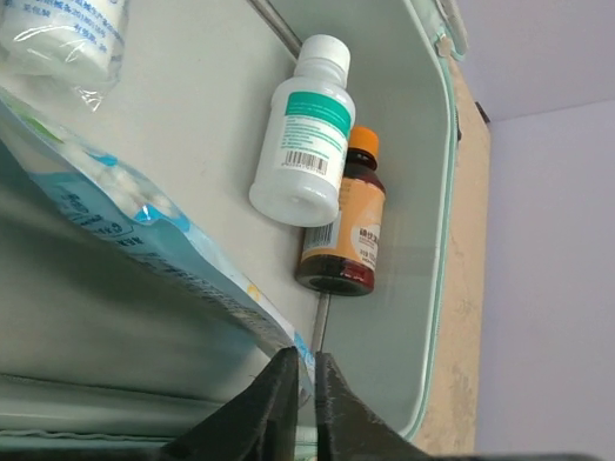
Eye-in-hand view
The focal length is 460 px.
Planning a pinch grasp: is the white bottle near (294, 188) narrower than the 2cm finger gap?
no
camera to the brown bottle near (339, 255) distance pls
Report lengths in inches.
9.8
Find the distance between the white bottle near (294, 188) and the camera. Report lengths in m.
0.216
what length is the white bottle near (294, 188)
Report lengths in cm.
10.4
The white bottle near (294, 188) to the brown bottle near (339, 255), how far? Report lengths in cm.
4.9
